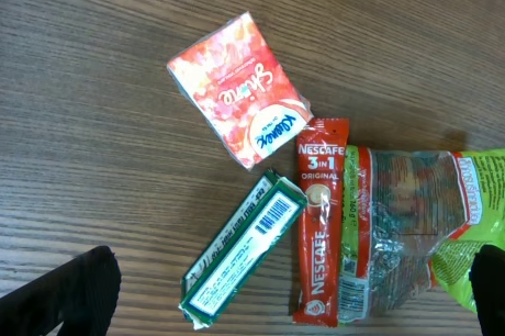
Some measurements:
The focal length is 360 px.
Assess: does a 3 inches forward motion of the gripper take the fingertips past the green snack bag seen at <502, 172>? Nope.
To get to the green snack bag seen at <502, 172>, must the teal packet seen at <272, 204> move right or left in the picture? right
